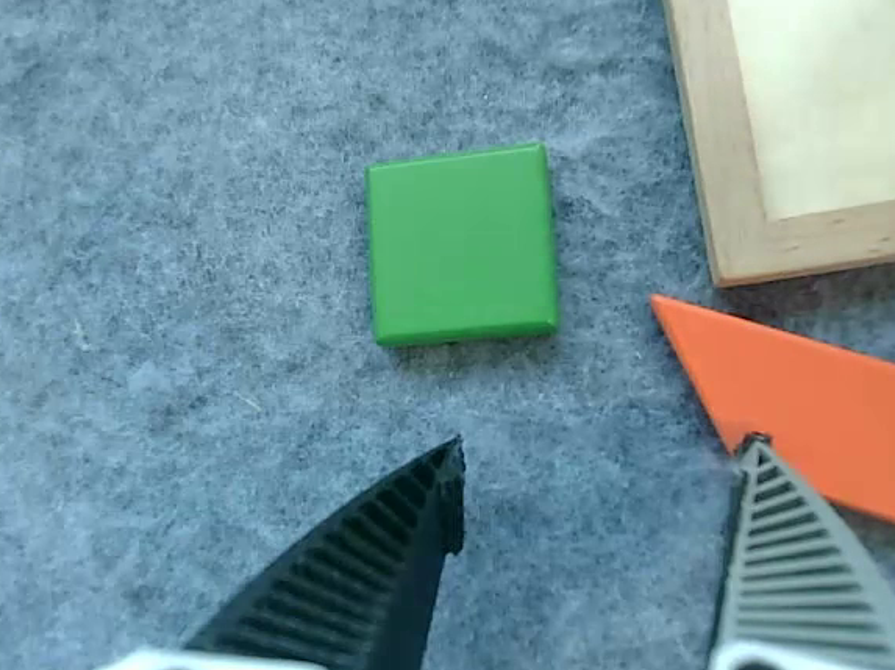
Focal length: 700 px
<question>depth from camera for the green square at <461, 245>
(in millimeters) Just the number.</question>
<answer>129</answer>
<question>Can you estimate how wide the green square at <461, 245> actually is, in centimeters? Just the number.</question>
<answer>3.4</answer>
